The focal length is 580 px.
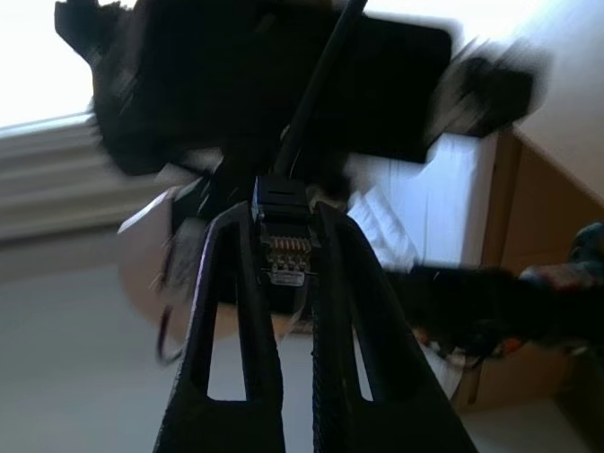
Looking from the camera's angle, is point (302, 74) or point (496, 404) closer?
point (302, 74)

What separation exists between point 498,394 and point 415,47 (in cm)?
216.0

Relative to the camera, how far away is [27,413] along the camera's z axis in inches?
96.77

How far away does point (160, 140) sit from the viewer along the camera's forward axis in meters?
0.219

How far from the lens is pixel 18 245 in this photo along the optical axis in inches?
127.33

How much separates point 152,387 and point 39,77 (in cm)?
176.1

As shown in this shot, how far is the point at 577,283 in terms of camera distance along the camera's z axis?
0.621 meters

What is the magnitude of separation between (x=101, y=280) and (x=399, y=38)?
3272 mm

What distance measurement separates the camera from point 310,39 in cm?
20.5

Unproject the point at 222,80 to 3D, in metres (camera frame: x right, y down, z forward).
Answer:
(-0.029, -0.052, 0.207)

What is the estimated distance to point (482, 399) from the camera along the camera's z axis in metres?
2.143

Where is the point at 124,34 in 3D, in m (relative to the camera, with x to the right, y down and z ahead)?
(-0.065, -0.070, 0.206)

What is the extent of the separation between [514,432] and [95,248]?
2386mm

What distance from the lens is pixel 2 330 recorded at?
115.47 inches

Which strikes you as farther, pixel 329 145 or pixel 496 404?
pixel 496 404

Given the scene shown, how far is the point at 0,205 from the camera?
3106 millimetres

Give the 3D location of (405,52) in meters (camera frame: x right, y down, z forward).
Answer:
(0.034, -0.059, 0.203)

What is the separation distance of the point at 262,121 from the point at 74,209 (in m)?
3.253

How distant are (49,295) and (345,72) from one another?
3.318 metres

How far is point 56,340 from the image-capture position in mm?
2838
